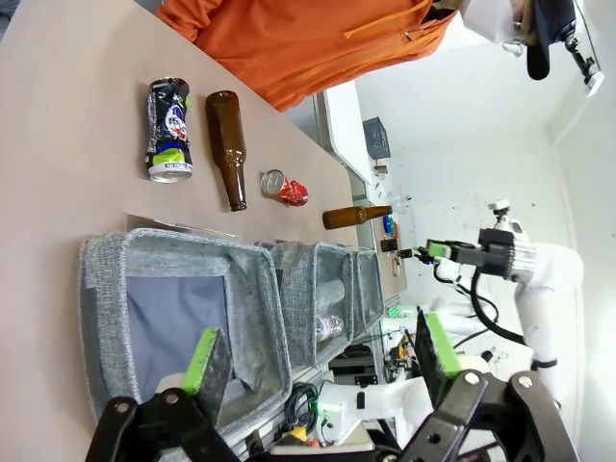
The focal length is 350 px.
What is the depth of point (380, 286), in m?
1.169
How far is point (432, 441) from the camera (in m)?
0.072
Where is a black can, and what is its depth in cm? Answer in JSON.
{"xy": [167, 158], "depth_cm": 38.8}
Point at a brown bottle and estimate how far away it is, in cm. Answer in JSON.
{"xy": [227, 143], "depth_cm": 51.5}
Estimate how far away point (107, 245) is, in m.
0.262
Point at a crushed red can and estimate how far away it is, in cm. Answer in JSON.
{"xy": [276, 187], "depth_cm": 66.4}
